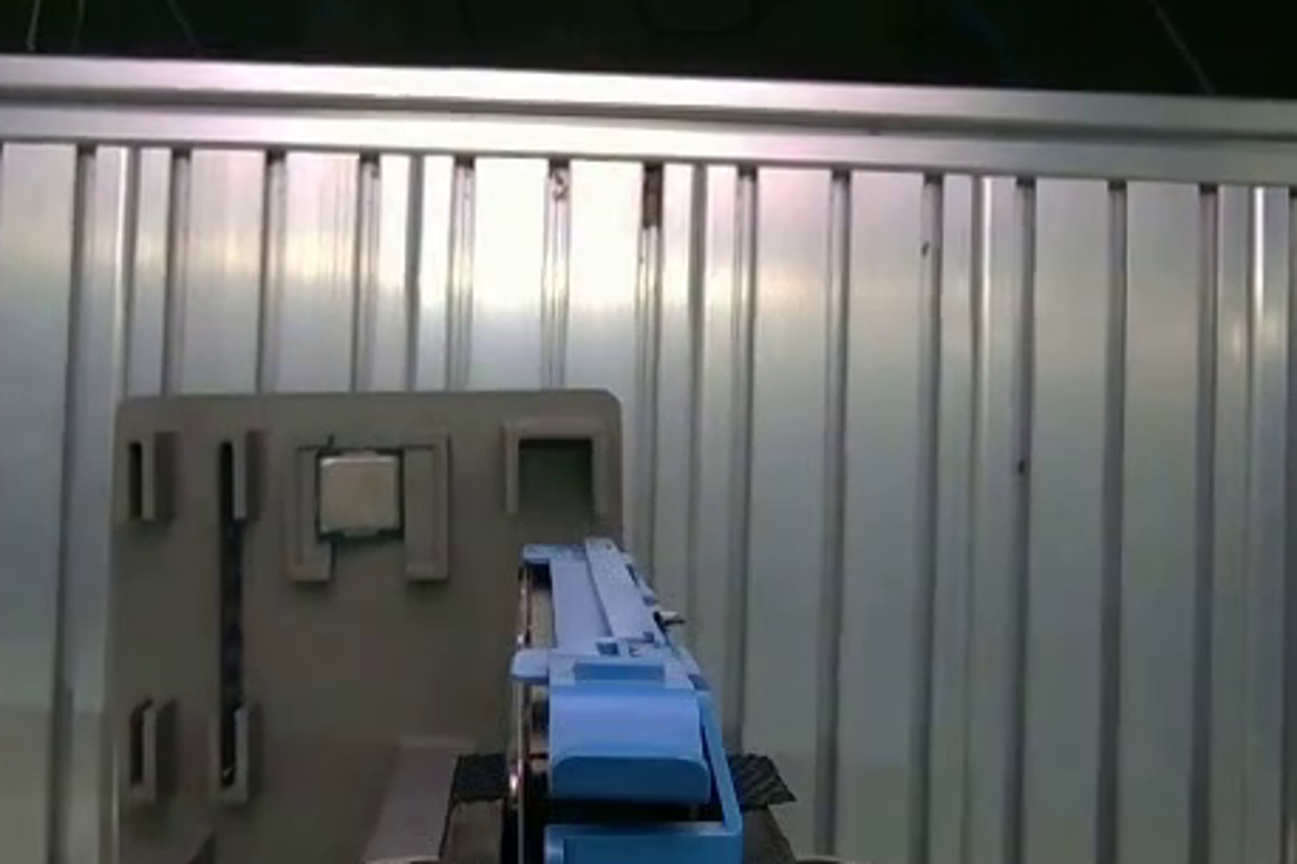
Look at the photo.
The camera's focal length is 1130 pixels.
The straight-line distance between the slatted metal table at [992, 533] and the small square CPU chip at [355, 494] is 269 mm.
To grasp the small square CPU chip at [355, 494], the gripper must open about 33 mm.
